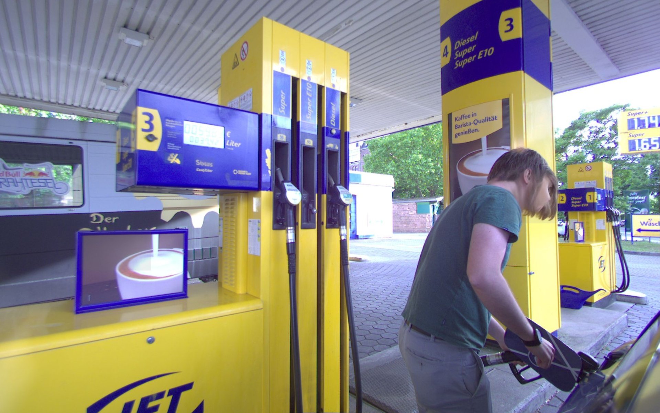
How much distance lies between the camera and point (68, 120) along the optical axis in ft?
14.5

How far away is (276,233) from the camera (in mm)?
20672

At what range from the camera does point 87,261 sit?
14.3 feet

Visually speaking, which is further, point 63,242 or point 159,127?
point 63,242

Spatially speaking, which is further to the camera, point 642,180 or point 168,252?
point 642,180

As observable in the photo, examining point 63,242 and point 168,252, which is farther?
point 168,252

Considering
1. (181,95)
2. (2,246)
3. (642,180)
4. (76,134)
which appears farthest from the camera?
(642,180)

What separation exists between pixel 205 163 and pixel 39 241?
3870 mm

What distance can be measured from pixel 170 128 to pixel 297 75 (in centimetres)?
56

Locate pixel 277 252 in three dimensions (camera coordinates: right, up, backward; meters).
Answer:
(-2.01, -2.00, -14.36)

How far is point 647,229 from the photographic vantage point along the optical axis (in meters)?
18.3

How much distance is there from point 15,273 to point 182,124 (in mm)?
4040

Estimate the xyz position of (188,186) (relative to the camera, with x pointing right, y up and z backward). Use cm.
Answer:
(-56, 6, -138)

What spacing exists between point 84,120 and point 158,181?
4297mm

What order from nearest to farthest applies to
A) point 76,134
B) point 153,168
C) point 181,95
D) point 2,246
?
point 181,95 → point 153,168 → point 2,246 → point 76,134

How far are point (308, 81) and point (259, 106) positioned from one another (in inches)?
11.1

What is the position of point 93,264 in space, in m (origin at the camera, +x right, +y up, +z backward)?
(-3.01, -0.77, -4.42)

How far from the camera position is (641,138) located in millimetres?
16337

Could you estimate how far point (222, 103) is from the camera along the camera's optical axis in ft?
4.96

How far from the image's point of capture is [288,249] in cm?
1568

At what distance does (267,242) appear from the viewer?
19989 millimetres

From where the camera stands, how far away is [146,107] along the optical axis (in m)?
1.33

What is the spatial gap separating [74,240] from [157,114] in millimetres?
3921
